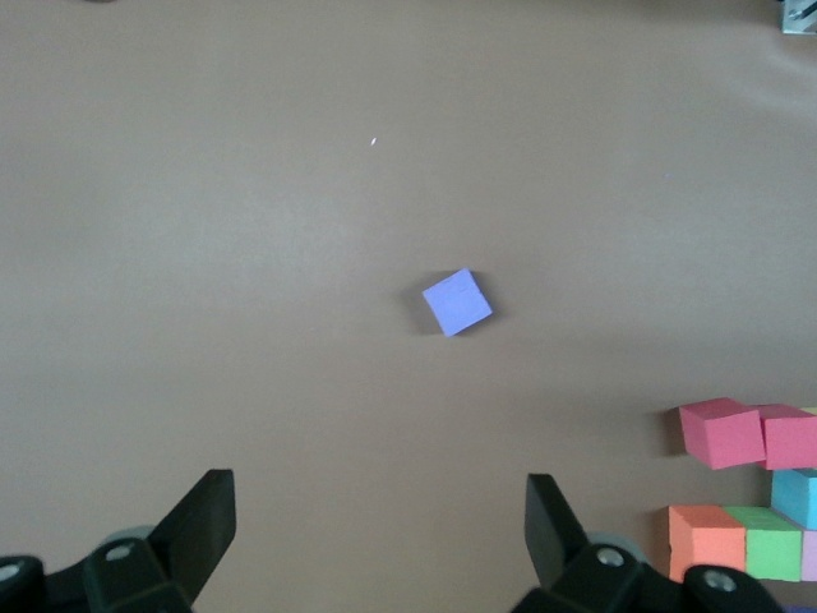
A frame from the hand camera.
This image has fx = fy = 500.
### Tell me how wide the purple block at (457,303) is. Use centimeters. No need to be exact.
6 centimeters.

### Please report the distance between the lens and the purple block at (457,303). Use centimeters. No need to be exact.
57 centimeters.

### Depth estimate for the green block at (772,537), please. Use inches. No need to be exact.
22 inches.

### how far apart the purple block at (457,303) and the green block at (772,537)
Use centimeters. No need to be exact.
45 centimeters.

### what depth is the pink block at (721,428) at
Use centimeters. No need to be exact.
56 centimeters.

